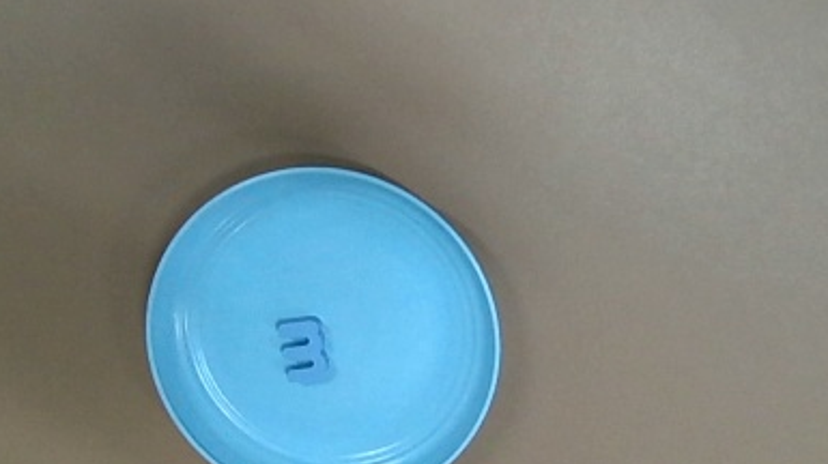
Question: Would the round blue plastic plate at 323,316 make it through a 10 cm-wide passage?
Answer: No

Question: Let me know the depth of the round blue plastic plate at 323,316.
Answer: 18.5 in

